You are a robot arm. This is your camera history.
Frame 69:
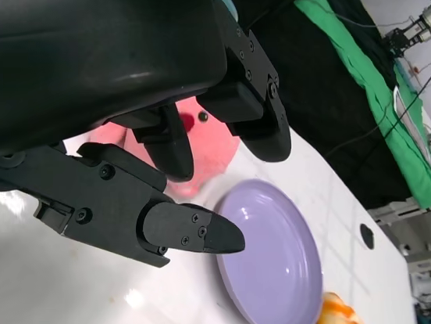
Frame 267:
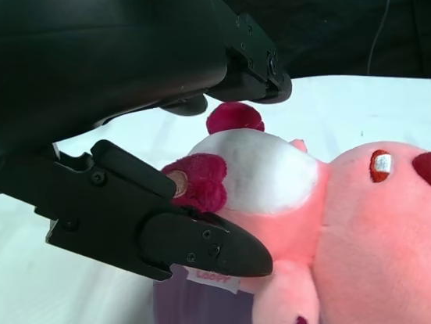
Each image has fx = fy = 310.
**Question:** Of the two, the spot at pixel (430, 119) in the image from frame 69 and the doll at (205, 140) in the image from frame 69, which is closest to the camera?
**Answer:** doll at (205, 140) in the image from frame 69

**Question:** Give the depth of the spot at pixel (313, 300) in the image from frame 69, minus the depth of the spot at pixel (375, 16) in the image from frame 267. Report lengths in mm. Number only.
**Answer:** -229

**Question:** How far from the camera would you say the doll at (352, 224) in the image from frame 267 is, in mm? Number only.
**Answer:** 136

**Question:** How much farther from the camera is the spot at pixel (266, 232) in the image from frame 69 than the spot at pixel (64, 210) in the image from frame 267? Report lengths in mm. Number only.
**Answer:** 358

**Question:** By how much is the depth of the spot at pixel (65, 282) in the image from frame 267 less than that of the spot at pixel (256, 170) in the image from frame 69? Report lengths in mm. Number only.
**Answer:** 279

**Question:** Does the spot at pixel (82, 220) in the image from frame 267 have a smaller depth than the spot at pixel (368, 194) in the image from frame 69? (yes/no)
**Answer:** yes

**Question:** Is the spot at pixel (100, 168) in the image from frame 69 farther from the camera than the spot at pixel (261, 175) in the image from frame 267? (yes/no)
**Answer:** no

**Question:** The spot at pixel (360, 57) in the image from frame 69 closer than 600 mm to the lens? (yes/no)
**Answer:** no

